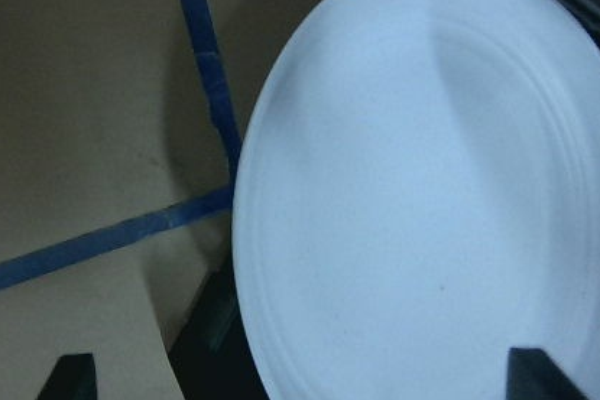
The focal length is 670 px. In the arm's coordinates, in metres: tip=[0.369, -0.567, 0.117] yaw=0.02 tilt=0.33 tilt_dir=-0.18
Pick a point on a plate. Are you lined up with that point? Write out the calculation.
Plate: pixel (444, 211)
Going straight down, the gripper lands at: (235, 290)
Offset right in the picture: about 0.099 m
Offset up in the picture: about 0.003 m
Picture right, in the arm's axes = (cos(yaw), sin(yaw)) = (cos(0.02), sin(0.02)) = (1.000, 0.020)
Picture up, in the arm's axes = (-sin(yaw), cos(yaw)) = (-0.020, 1.000)
Move = offset right * picture right + offset up * picture up = 0.099 * (1.000, 0.020) + 0.003 * (-0.020, 1.000) = (0.099, 0.005) m
New position = tip + move = (0.369, -0.567) + (0.099, 0.005) = (0.468, -0.562) m
Distance to move = sqrt(0.099^2 + 0.005^2) = 0.099 m
Lined up (within 0.02 m)? 0.099 >= 0.02, so no
